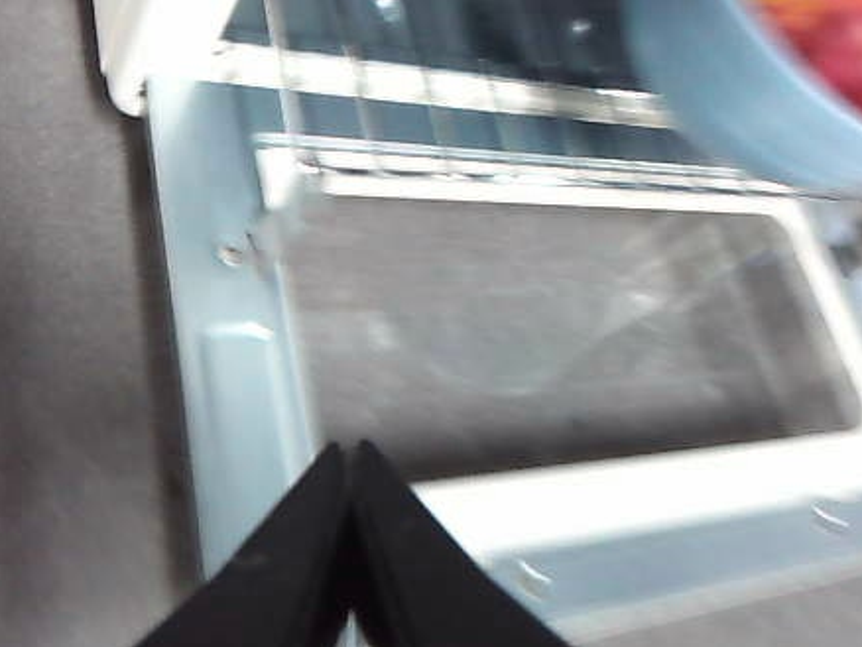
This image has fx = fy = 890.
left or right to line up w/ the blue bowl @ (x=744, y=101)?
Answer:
right
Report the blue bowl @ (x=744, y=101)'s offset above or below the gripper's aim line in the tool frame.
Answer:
up 24 mm
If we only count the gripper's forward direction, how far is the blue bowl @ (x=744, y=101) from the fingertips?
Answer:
136 mm
